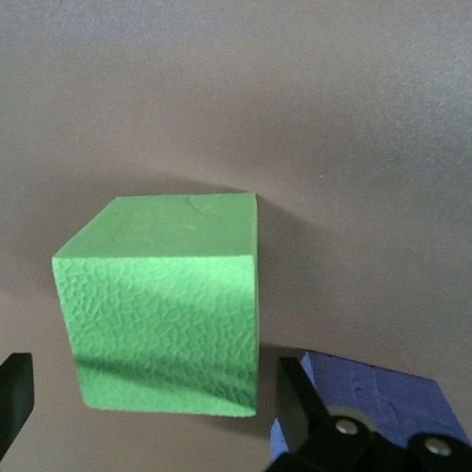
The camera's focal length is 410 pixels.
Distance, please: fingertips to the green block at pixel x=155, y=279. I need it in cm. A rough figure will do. 6
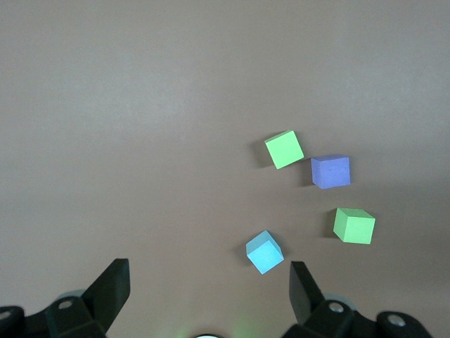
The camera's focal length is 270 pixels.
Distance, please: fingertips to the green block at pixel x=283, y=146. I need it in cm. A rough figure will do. 43
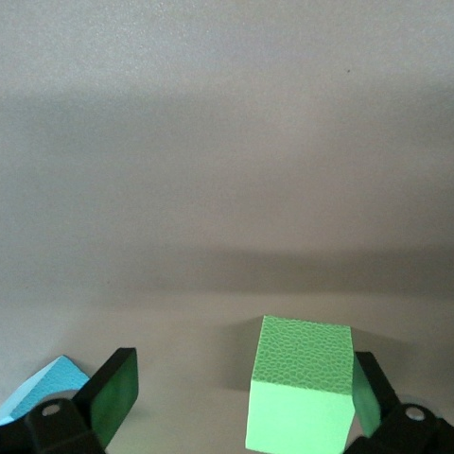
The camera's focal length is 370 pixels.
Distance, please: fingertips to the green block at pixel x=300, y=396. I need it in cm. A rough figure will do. 6
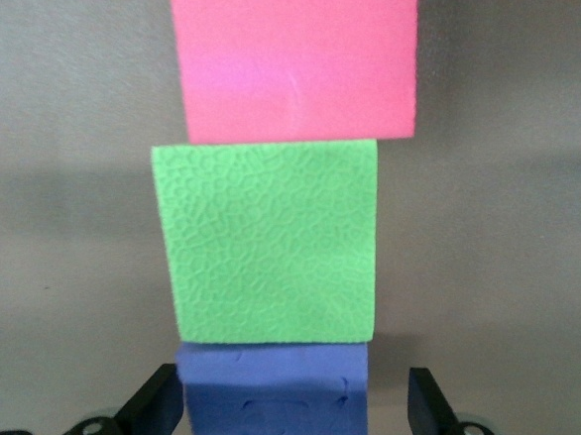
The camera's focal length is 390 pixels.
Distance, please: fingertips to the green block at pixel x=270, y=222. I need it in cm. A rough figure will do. 9
